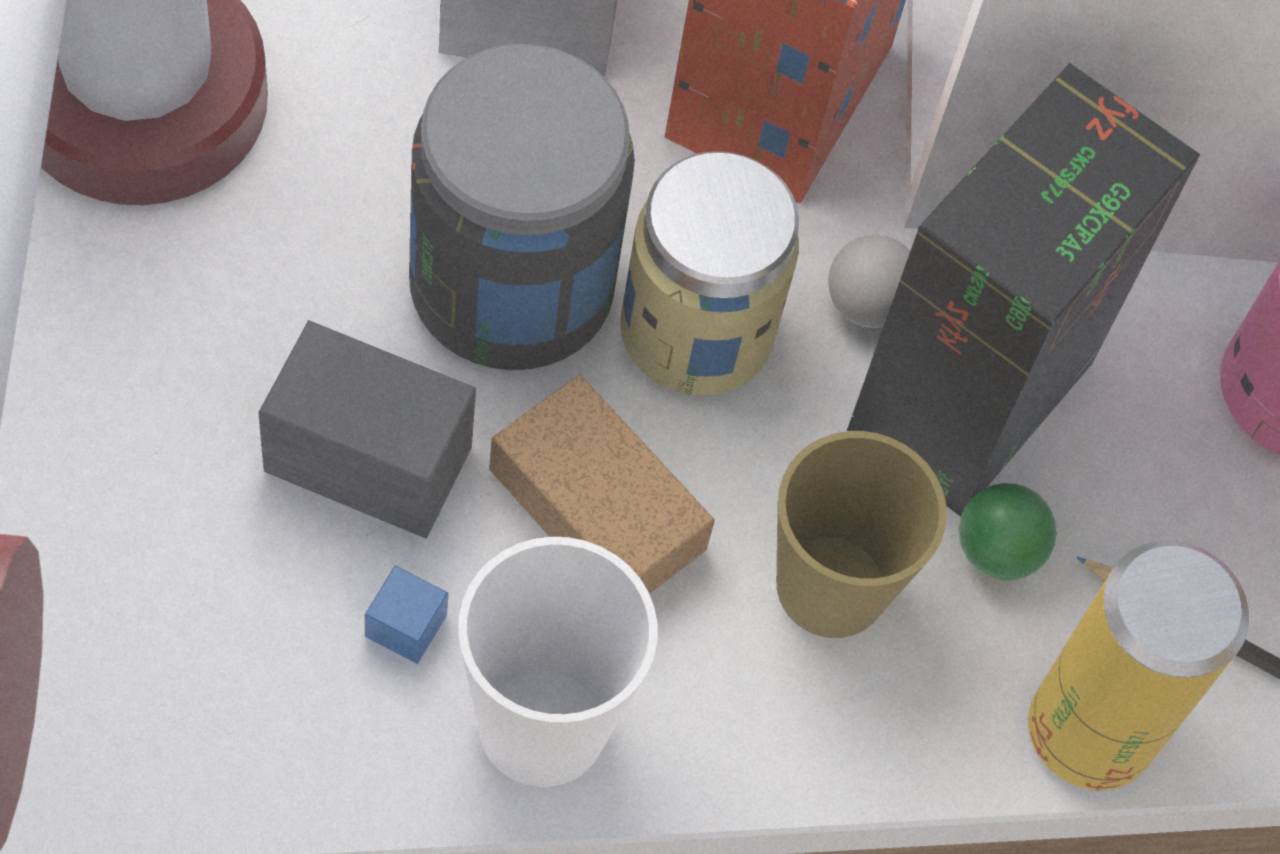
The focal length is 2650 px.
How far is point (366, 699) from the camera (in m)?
1.05
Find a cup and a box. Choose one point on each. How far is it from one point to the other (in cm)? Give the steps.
Cup: at (853, 530), depth ~ 108.4 cm
Box: at (599, 484), depth ~ 106.2 cm
Offset across the image ~ 10.5 cm
Depth offset = 108.4 - 106.2 = 2.2 cm
Total distance = sqrt(offset across the image**2 + depth offset**2) = sqrt(10.5**2 + 2.2**2) = 10.7 cm
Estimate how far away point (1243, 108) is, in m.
1.07
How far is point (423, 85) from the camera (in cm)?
117.7
